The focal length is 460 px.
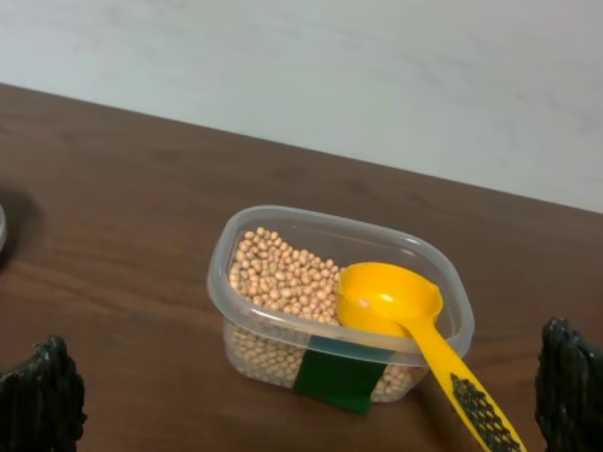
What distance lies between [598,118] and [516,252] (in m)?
0.24

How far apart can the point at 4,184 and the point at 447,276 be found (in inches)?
14.98

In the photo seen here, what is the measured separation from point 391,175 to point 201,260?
0.32 meters

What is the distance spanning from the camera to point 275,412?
27.8 centimetres

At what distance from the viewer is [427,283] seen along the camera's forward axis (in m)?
0.30

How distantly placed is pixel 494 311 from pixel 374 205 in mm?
177

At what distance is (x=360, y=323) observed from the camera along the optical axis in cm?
27.5

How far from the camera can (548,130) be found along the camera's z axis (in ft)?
1.98

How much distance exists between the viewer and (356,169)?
0.60 metres

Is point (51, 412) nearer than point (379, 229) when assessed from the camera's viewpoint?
Yes

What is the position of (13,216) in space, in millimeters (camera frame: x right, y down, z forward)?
(-234, -8, 371)

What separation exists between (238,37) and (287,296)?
0.38 metres

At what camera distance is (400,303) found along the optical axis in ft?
0.93

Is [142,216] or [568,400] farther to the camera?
[142,216]

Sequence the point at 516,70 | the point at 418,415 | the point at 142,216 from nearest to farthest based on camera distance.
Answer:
the point at 418,415, the point at 142,216, the point at 516,70

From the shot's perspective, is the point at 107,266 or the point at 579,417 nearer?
the point at 579,417

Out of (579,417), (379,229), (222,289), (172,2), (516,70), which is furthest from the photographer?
(516,70)

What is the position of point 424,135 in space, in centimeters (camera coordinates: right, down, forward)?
(16.2, -11.9, 60.8)

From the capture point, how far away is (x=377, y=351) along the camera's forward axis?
0.816 ft

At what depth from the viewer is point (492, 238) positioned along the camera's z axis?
0.53 meters

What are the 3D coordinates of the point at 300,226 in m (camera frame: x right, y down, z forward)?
(0.000, 0.000, 0.330)

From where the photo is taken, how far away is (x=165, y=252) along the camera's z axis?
37.8 centimetres

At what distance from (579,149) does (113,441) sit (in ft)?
2.10
